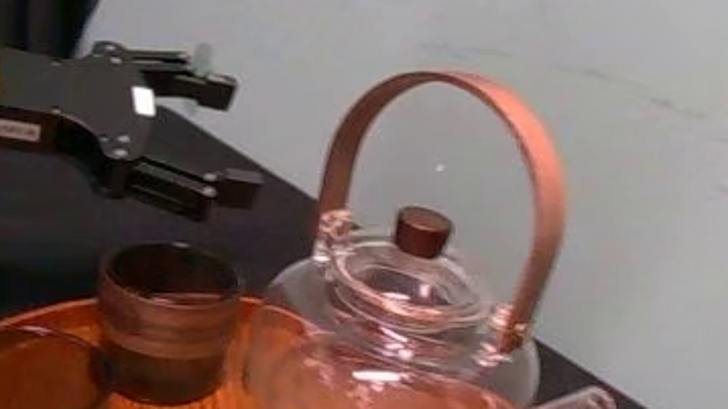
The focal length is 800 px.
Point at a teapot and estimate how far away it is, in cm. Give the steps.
Pixel: (383, 342)
Edge pixels: (251, 323), (555, 255)
Size in pixels = sqrt((555 - 251)**2 + (323 - 255)**2) = 312 px
Physical size ~ 14.5 cm
Depth = focal length * physical size / size in pixels = 800 * 14.5 / 312 = 37.2 cm
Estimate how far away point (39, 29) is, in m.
0.971
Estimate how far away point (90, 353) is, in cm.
32.8
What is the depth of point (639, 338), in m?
0.528
